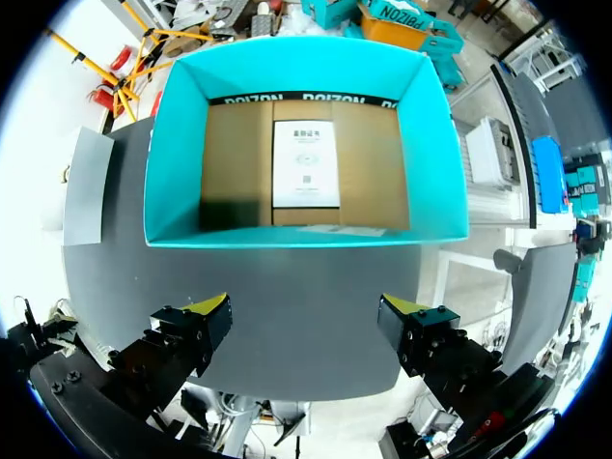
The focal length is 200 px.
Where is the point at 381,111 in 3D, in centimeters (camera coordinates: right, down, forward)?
(15.2, -23.7, 34.1)

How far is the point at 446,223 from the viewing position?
243 mm

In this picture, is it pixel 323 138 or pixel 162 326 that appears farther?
pixel 323 138

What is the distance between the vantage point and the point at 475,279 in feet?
2.541

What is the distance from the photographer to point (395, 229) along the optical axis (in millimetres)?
347

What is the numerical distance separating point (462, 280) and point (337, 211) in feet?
2.904

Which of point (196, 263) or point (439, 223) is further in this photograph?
point (196, 263)

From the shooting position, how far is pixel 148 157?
19.1 centimetres

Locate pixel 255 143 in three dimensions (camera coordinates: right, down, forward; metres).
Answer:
(-0.093, -0.158, 0.344)

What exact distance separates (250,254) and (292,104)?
0.962 feet

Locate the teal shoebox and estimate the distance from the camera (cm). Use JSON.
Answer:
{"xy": [175, 153], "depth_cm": 24.8}

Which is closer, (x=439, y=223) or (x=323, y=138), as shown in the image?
(x=439, y=223)

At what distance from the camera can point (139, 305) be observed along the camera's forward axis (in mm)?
351

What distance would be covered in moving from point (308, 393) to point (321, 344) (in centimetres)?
15.7

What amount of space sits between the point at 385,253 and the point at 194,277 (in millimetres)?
368

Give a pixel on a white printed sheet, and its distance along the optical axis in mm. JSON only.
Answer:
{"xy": [306, 164], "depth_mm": 348}

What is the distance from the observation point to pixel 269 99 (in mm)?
329

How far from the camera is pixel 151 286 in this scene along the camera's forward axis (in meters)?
0.350

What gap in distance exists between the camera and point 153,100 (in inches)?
39.20
